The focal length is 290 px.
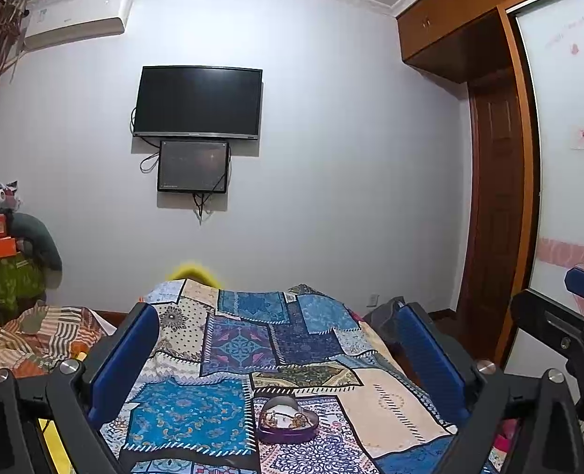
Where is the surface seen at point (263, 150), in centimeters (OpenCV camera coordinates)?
(-16.7, -50.9, 164.6)

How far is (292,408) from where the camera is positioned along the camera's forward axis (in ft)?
1.497

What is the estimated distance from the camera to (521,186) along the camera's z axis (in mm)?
1493

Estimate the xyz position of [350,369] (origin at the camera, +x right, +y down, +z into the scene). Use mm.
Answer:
(145, 325, 647)

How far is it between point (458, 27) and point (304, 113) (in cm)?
116.2

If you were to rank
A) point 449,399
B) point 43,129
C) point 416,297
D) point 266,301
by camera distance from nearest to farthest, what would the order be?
point 449,399 < point 266,301 < point 43,129 < point 416,297

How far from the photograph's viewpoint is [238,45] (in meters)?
1.502

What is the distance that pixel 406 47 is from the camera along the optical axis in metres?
1.698

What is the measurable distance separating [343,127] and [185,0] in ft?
4.650

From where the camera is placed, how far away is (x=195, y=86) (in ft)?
4.639

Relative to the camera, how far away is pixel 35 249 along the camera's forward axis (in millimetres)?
1180

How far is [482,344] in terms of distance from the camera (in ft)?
5.723

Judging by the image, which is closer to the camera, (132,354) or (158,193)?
(132,354)

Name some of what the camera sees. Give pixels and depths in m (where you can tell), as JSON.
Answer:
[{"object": "wardrobe", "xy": [582, 203]}, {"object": "purple heart-shaped jewelry dish", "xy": [288, 419], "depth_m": 0.419}, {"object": "TV", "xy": [199, 102], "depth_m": 1.435}, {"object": "patchwork bedspread", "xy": [231, 344], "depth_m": 0.781}]

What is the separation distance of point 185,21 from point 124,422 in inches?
80.15

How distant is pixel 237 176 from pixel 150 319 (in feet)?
5.227

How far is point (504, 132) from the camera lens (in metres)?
1.595

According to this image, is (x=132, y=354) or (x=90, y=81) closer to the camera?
(x=132, y=354)
